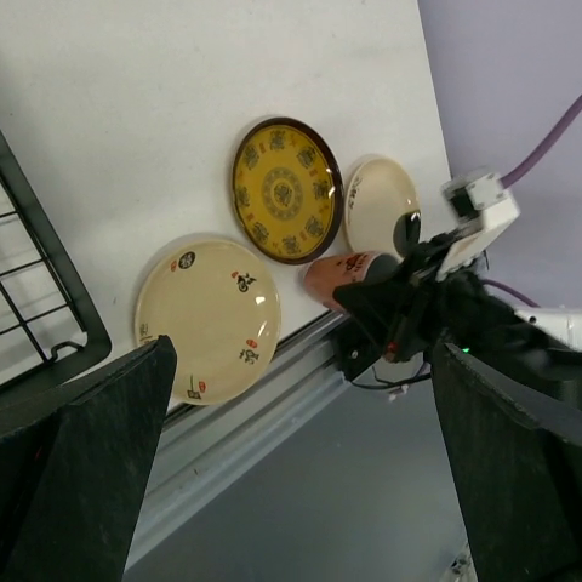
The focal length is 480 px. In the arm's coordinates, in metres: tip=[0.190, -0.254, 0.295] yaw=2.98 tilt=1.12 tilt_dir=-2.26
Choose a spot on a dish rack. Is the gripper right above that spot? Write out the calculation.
Dish rack: at (20, 327)
Spot straight below the gripper: (42, 318)
Error right in the picture ~ -0.014 m
Error up in the picture ~ -0.007 m
Picture right, in the arm's axes = (cos(yaw), sin(yaw)) = (cos(2.98), sin(2.98)) = (-0.987, 0.161)
Picture up, in the arm's axes = (-sin(yaw), cos(yaw)) = (-0.161, -0.987)
Move = error right * picture right + error up * picture up = -0.014 * (-0.987, 0.161) + (-0.007) * (-0.161, -0.987) = (0.015, 0.005) m
New position = tip + move = (0.190, -0.254) + (0.015, 0.005) = (0.205, -0.249) m
Distance to move = sqrt(0.015**2 + 0.005**2) = 0.016 m
Lined up (within 0.02 m)? 0.016 < 0.02, so yes
